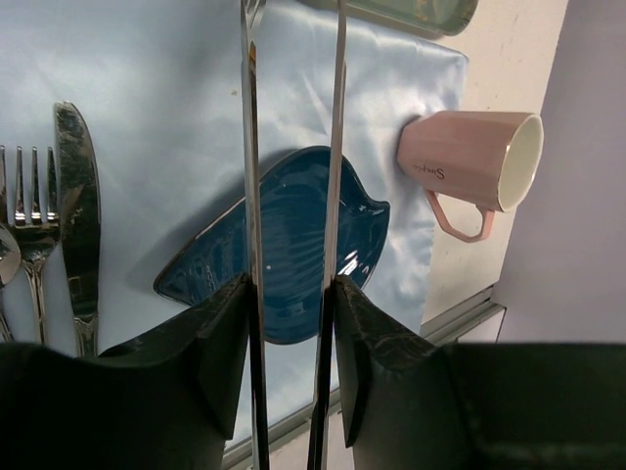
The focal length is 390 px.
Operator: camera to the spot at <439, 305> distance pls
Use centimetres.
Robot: around 57.1 cm
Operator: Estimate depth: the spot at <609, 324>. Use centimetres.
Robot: around 65.1 cm
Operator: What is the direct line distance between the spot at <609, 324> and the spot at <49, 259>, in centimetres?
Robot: around 80.8 cm
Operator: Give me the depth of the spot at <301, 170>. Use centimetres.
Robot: around 27.4 cm
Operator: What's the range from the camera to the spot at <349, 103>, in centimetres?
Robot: around 32.1 cm
